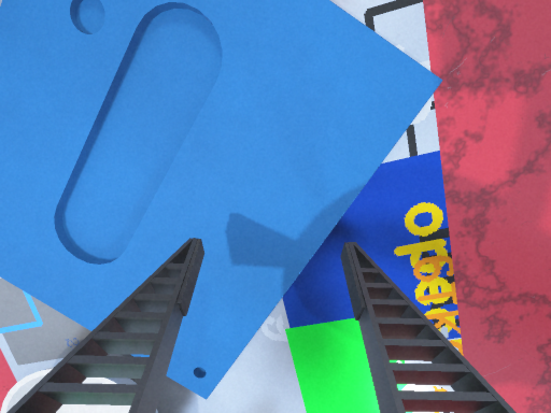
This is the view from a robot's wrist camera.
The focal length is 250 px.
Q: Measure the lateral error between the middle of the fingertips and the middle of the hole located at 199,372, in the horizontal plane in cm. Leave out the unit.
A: 9.3
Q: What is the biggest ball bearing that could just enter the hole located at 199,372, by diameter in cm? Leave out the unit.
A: 0.7
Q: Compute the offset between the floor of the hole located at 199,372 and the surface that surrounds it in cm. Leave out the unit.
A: 0.4
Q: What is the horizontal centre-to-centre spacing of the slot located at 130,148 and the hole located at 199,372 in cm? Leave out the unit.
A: 12.6
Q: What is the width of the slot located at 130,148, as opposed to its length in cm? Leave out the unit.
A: 4.0
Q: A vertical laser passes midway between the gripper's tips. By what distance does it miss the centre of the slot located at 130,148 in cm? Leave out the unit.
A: 8.0
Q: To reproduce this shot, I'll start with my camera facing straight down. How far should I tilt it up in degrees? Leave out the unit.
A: 12
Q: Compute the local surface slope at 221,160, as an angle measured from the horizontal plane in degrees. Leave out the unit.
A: 0
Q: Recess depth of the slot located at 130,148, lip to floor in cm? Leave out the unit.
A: 0.5
